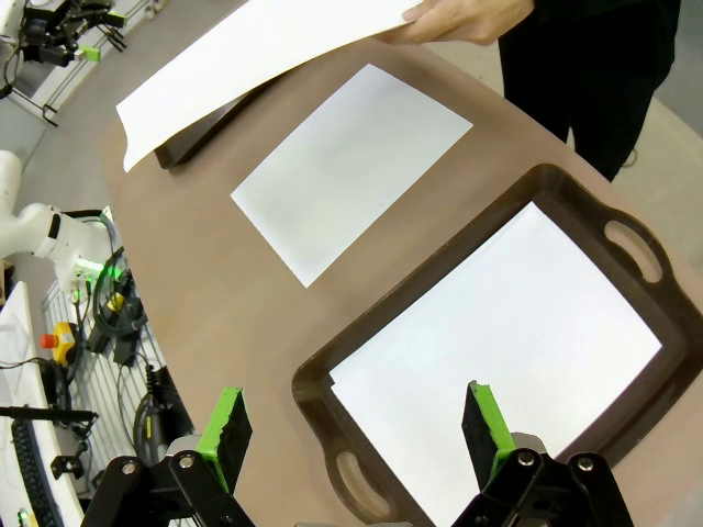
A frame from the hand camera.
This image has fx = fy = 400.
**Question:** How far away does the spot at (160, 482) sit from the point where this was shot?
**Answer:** 0.088 m.

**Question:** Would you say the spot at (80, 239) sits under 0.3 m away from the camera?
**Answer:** Nope.

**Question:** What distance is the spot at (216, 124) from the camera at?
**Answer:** 0.603 m.

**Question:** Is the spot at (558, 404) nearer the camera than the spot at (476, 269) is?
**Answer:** Yep.

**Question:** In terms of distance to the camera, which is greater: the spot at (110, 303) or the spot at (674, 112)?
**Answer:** The spot at (674, 112).

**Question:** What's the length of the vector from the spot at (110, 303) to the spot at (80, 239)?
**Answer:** 0.169 m.

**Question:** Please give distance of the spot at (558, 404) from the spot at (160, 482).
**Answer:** 0.369 m.

